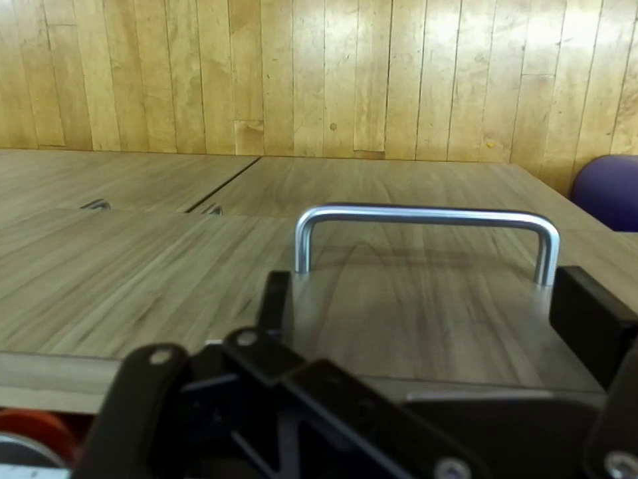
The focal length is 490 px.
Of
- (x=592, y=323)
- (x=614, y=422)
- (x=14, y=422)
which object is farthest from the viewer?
(x=14, y=422)

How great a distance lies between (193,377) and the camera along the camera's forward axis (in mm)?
111

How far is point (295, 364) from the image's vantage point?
0.10m

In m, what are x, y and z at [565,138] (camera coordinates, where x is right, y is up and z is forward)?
(0.419, 0.173, 0.821)

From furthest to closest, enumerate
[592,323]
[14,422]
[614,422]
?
[14,422]
[592,323]
[614,422]

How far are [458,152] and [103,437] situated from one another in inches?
32.82

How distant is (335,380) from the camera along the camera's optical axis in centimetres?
9.4

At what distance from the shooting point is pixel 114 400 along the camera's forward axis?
0.10m

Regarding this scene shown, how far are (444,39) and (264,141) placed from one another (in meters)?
0.35

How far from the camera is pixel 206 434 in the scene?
118 mm

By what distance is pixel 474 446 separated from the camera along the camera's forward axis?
0.09 meters

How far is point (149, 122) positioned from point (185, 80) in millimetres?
104

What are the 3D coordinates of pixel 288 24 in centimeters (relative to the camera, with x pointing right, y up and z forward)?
(-5.1, 35.9, 81.5)

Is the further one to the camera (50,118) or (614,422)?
(50,118)

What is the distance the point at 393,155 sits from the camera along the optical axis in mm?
862

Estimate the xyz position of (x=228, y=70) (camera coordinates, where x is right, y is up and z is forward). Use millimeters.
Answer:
(-156, 294, 850)

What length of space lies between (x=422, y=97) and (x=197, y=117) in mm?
399

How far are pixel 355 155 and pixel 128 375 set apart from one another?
0.80m

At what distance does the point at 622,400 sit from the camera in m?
0.09

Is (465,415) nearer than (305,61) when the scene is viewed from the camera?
Yes

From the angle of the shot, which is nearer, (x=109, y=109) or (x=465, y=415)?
(x=465, y=415)

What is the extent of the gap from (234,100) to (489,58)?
43.7cm

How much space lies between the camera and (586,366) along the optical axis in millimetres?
138
